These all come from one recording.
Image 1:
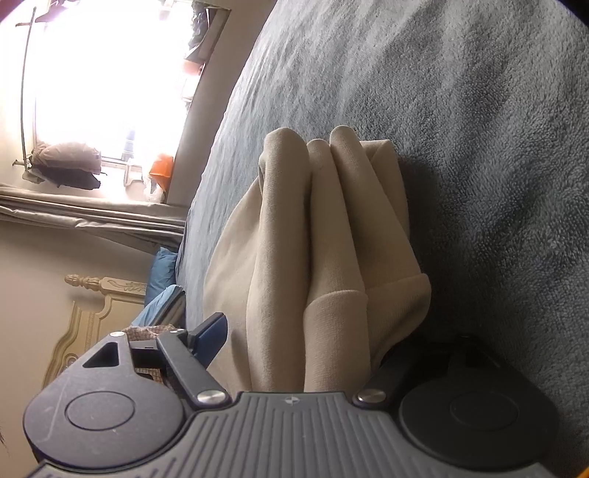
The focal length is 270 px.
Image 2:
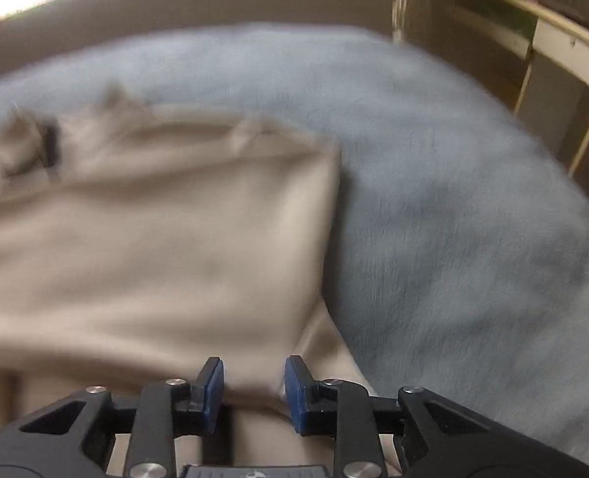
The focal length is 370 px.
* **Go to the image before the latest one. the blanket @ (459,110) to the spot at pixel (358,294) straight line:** 9.0 cm.
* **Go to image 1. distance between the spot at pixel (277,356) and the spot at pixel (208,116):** 161.3 cm.
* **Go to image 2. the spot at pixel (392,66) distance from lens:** 47.6 cm.
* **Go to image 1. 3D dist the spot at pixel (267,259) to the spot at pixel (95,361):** 7.0 cm.
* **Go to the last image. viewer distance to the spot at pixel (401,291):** 20.3 cm.
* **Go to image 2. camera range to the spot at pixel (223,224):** 21.8 cm.
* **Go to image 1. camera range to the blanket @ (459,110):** 8.9 cm.
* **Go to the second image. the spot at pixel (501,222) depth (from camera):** 25.7 cm.
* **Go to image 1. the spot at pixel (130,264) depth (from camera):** 171.7 cm.
